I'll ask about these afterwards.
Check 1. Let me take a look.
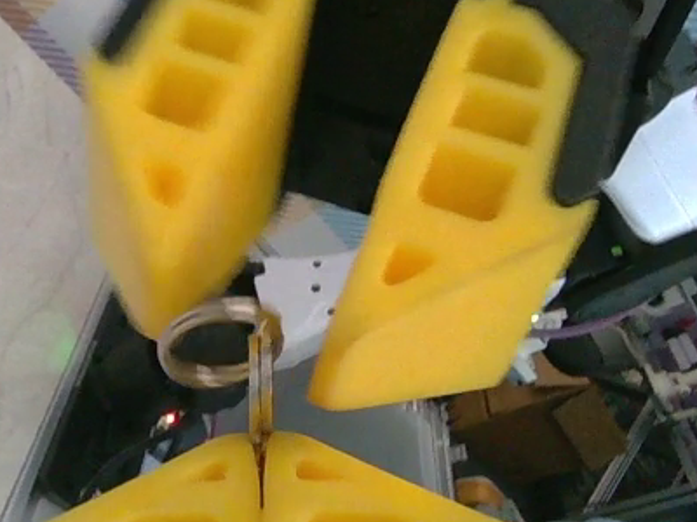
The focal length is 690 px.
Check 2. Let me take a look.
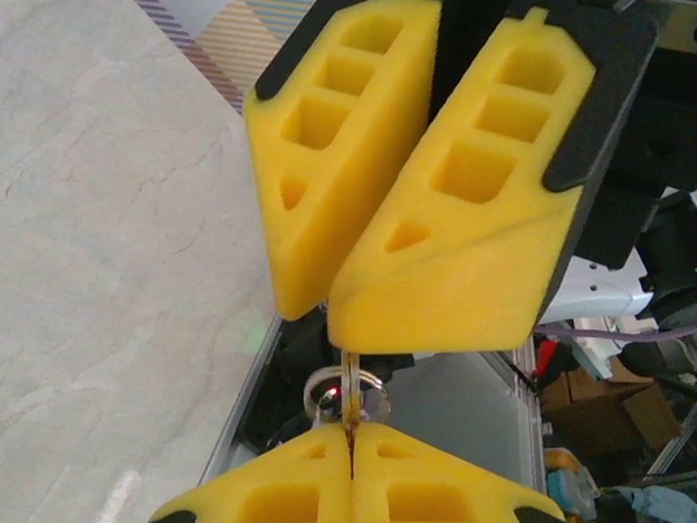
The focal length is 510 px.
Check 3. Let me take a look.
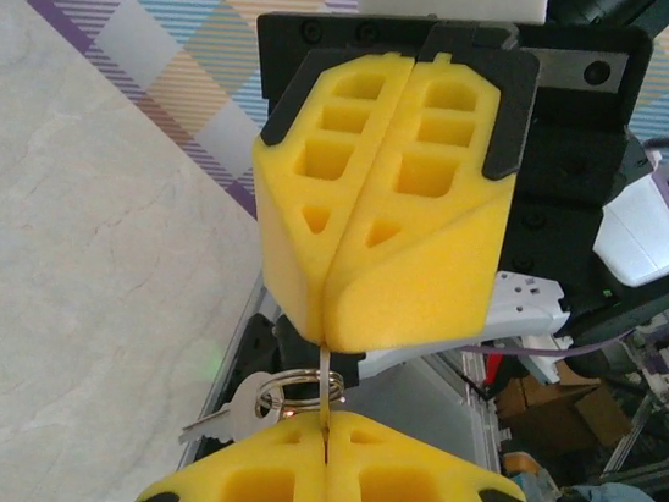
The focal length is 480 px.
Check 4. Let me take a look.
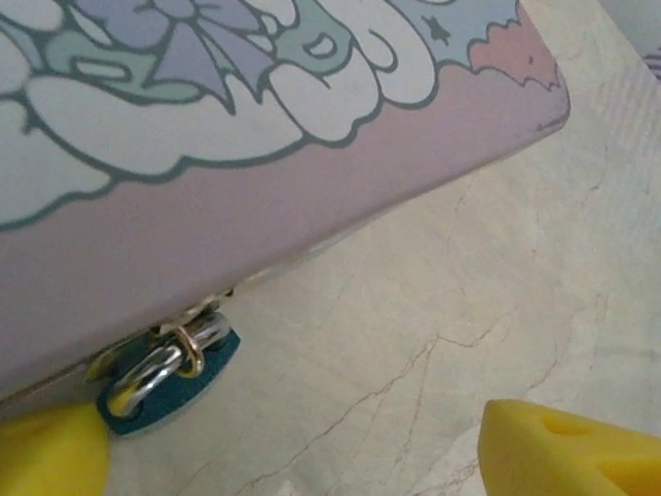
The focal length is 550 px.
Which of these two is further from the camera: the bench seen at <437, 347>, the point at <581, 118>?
the point at <581, 118>
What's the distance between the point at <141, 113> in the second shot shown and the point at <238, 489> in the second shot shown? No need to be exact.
roughly 517mm
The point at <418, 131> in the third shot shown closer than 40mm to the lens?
no
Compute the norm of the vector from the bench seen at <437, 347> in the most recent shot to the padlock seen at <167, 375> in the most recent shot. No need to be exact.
roughly 94mm
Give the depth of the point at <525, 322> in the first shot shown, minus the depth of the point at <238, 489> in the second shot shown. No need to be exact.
23mm
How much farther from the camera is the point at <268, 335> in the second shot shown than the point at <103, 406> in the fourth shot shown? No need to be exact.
411mm
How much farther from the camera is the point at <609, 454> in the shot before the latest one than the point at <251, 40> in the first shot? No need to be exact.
3043mm
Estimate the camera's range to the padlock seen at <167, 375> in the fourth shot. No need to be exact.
roughly 101mm
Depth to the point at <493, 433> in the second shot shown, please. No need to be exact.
roughly 792mm
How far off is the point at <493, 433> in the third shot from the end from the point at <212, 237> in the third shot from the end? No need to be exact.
roughly 544mm
